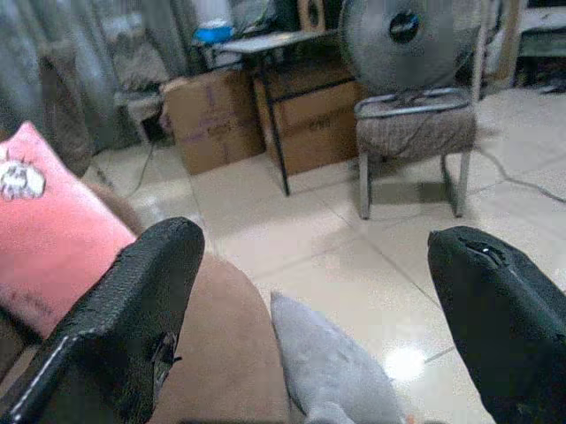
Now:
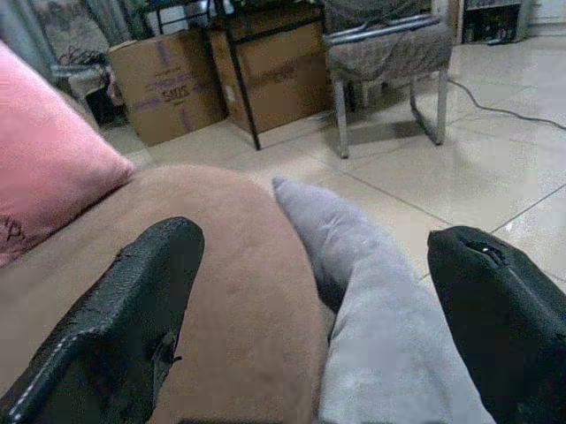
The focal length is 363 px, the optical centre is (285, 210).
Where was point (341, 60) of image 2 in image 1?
[366, 136]
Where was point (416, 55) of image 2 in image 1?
[439, 138]
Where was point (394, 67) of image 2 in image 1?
[417, 147]
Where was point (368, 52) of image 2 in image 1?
[392, 131]
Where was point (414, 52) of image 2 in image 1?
[437, 135]
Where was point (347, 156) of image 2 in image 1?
[367, 218]
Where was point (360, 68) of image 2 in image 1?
[383, 145]
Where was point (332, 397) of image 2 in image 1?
out of view
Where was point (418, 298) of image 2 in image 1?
out of view
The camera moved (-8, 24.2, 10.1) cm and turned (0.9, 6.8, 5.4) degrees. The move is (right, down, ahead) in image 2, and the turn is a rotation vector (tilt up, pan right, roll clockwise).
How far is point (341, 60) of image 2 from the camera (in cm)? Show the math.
Same point in image 1: (366, 136)
Lens distortion: small
With the camera's turn undone = (366, 136) rotated by (-0.9, -6.8, -5.4) degrees = (315, 138)
Disparity in y = 138 - 60 = 78 px
Pixels from centre = 138 - 210 = -72 px
Depth = (focal length * move down - pixels from centre * move ahead) / disparity = (363 * 24.2 - (-72) * 10.1) / 78 = (8784.6 - (-727.2)) / 78 = 9511.8 / 78 = 121.9 cm
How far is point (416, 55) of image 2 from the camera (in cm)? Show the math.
Same point in image 1: (439, 138)
Lens distortion: small
With the camera's turn undone = (439, 138) rotated by (-0.9, -6.8, -5.4) degrees = (383, 135)
Disparity in y = 135 - 55 = 80 px
Pixels from centre = 135 - 210 = -75 px
Depth = (focal length * move down - pixels from centre * move ahead) / disparity = (363 * 24.2 - (-75) * 10.1) / 80 = (8784.6 - (-757.5)) / 80 = 9542.1 / 80 = 119.3 cm
